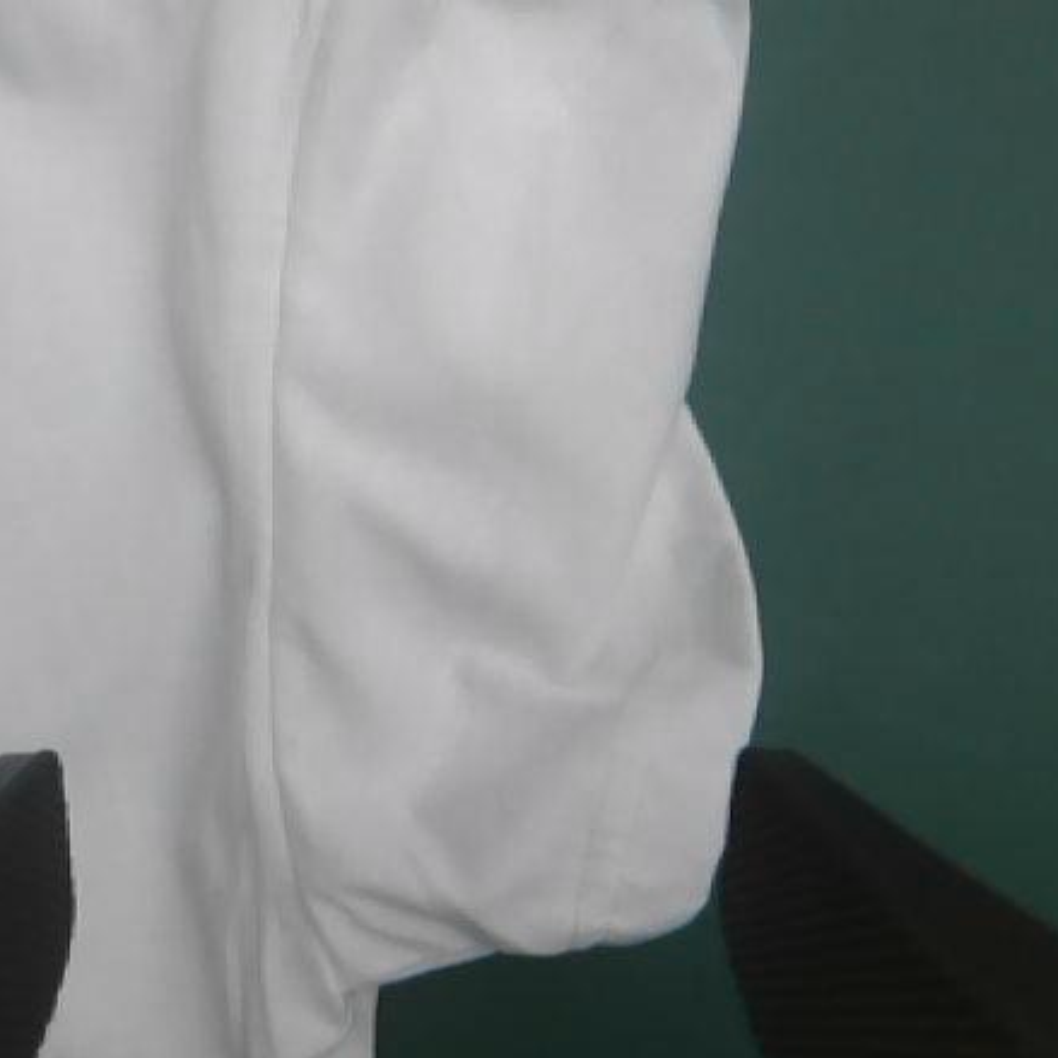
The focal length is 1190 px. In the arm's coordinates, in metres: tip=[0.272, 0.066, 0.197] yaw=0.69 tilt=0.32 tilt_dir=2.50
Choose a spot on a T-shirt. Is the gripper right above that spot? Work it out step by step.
T-shirt: pixel (162, 391)
Where the gripper would land: (425, 653)
Error right in the image ≈ -0.054 m
Error up in the image ≈ 0.051 m
Image right, in the arm's axes = (cos(yaw), sin(yaw)) = (cos(0.69), sin(0.69)) = (0.771, 0.637)
Image up, in the arm's axes = (-sin(yaw), cos(yaw)) = (-0.637, 0.771)
Move = error right · image right + error up · image up = -0.054 · (0.771, 0.637) + 0.051 · (-0.637, 0.771) = (-0.074, 0.005) m
Target = tip + move = (0.272, 0.066) + (-0.074, 0.005) = (0.198, 0.071) m
Distance to move = √((-0.074)² + 0.005²) = 0.074 m
Lined up (within 0.02 m)? 0.074 ≥ 0.02, so no
